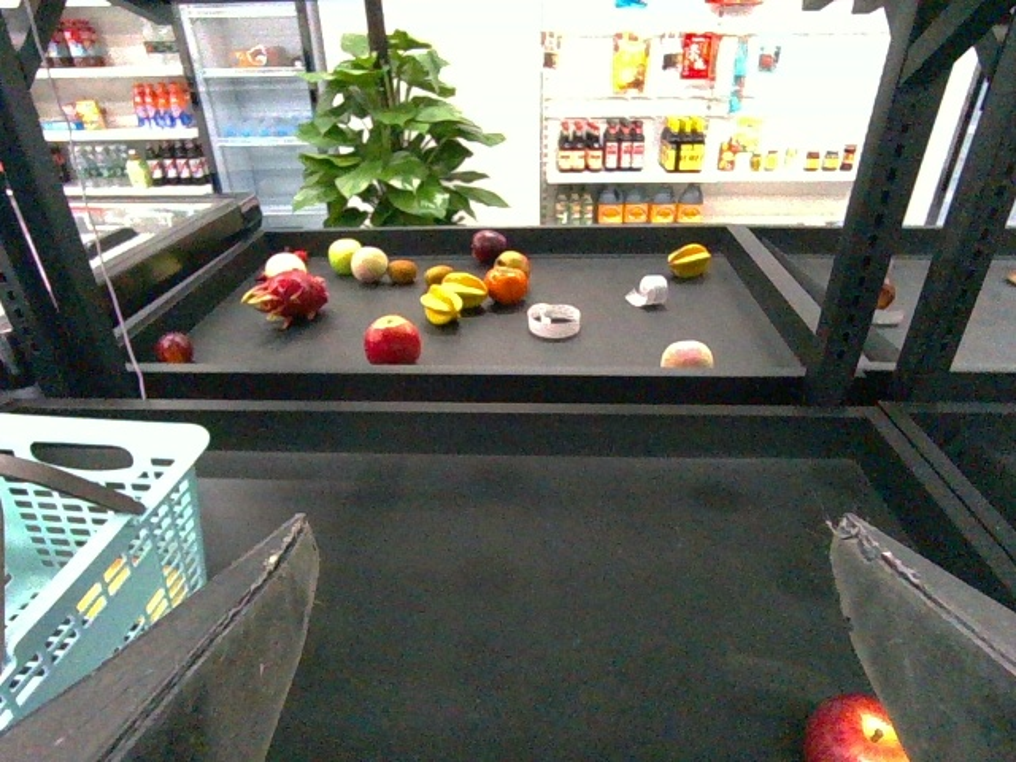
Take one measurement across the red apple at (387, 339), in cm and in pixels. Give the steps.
Actual size ≈ 9.0 cm
Edges: (363, 340), (419, 338)
Size in pixels = sqrt((419 - 363)^2 + (340 - 338)^2) = 56 px
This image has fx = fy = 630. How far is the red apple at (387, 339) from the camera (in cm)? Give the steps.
Distance = focal length * actual size / size in pixels = 630 * 9.0 / 56 = 101.2 cm
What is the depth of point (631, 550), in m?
0.694
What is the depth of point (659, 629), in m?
0.606
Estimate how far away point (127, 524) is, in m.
0.463
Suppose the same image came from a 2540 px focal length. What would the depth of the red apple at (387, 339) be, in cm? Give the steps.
Distance = focal length * actual size / size in pixels = 2540 * 9.0 / 56 = 408.2 cm
